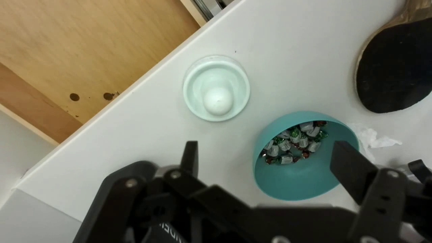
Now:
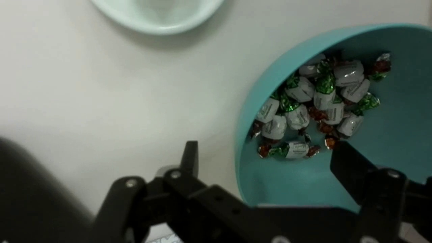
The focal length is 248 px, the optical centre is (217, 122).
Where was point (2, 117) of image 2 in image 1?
[150, 151]
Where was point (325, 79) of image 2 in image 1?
[293, 130]
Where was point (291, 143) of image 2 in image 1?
[282, 157]
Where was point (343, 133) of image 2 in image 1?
[310, 151]
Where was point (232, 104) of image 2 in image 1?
[252, 139]
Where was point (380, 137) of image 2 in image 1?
[329, 152]
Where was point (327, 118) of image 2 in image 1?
[299, 145]
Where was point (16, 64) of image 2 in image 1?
[159, 131]
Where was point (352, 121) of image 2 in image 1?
[313, 145]
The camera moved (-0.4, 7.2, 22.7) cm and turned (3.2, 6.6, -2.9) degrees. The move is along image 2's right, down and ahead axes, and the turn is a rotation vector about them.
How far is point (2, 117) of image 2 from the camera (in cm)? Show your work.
In image 1: (150, 151)
Lens distortion: small
Without the rotation = (150, 151) rotated by (-3.2, -6.6, 2.9) degrees = (116, 162)
Shift in x = 116 - 2 = 114 px
Pixels from centre = 116 - 217 = -101 px
Depth = (focal length * move right - pixels from centre * move ahead) / shift = (248 * (-0.4) - (-101) * 22.7) / 114 = (-99.2 - (-2292.7)) / 114 = 2193.5 / 114 = 19.2 cm
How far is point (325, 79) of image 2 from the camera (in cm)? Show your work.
In image 1: (293, 130)
Lens distortion: small
Without the rotation = (293, 130) rotated by (-3.2, -6.6, 2.9) degrees = (262, 147)
Shift in y = 147 - 79 = 68 px
Pixels from centre = 147 - 122 = 25 px
Depth = (focal length * move down - pixels from centre * move ahead) / shift = (248 * 7.2 - 25 * 22.7) / 68 = (1785.6 - 567.5) / 68 = 1218.1 / 68 = 17.9 cm
